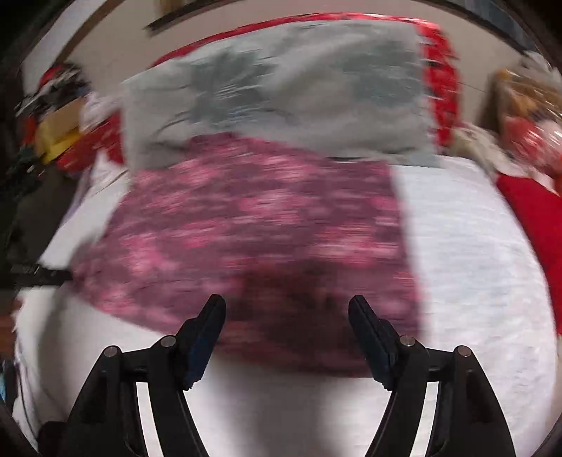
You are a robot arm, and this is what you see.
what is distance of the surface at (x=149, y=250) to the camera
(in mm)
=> 215
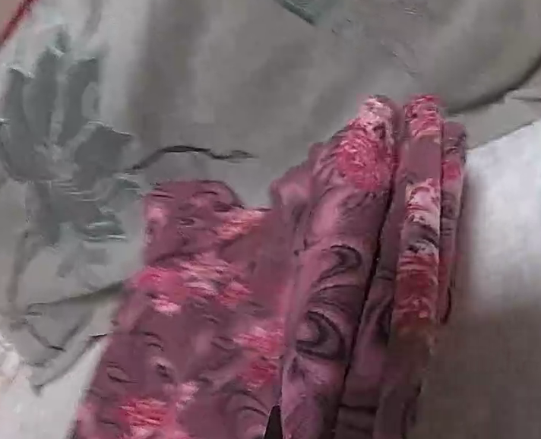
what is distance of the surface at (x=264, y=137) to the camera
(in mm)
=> 272
